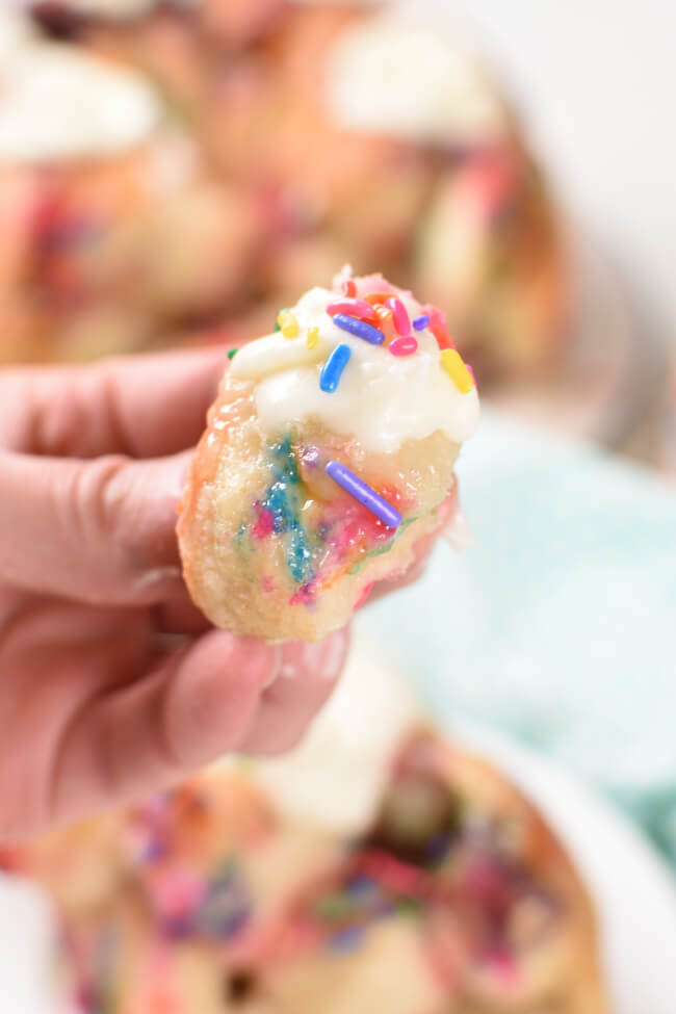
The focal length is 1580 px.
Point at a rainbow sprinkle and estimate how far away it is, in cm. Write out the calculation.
Position in the image: (364, 494)
Opposite edges: (328, 464), (399, 524)
Span in pixels = √((399 − 328)² + (524 − 464)²) = 93 px
True span ≈ 1.0 cm
Distance from the camera = focal length × true span ÷ span in pixels = 1580 × 1.0 ÷ 93 = 17.0 cm
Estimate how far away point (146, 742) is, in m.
0.214
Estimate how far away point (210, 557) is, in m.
0.178
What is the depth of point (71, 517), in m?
0.198
